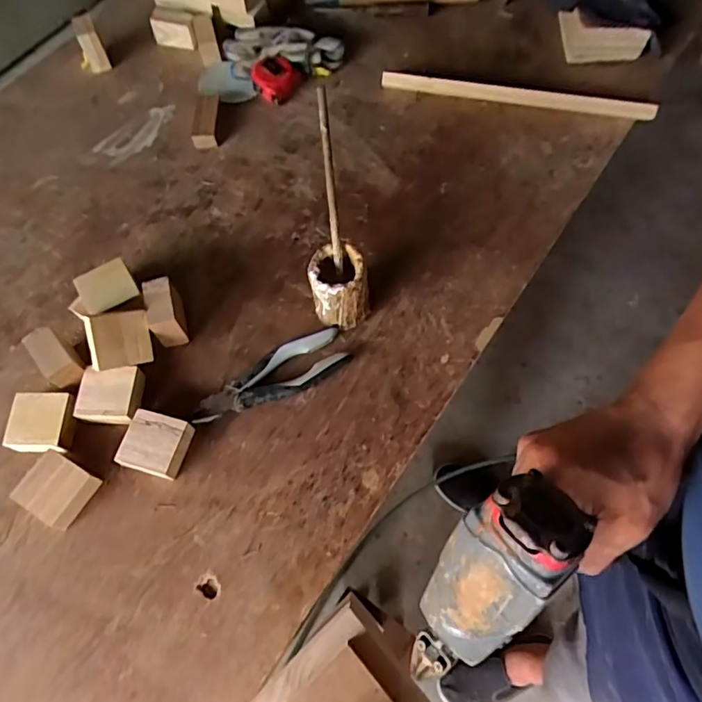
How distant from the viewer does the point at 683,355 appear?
0.34m

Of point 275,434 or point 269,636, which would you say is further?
point 275,434

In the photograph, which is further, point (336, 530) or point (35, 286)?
point (35, 286)

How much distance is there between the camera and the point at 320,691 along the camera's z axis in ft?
1.17

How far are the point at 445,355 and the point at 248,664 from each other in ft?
1.24

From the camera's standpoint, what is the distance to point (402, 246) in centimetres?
69.3

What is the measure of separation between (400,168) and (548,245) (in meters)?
0.22

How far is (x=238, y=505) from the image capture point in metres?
0.57

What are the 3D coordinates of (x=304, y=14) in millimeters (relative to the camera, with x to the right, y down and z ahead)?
(-72, -523, 833)

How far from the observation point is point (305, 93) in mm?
777

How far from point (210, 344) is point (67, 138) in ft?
1.30

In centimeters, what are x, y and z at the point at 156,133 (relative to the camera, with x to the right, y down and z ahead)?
(-27.9, -31.3, 77.0)

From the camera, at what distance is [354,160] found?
74.7cm

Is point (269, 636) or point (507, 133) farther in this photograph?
point (507, 133)

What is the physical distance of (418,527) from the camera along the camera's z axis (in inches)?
48.37

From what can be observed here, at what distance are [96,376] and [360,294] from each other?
306mm

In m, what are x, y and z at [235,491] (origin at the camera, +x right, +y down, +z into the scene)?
(-0.124, 0.151, 0.576)

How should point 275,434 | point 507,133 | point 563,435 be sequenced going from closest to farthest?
point 563,435
point 275,434
point 507,133

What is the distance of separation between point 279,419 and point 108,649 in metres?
0.28

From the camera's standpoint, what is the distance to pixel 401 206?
70.8cm

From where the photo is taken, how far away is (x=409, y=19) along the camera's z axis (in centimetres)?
79.3

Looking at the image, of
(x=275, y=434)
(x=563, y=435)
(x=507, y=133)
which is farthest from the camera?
(x=507, y=133)

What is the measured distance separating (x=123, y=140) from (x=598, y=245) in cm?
110.0
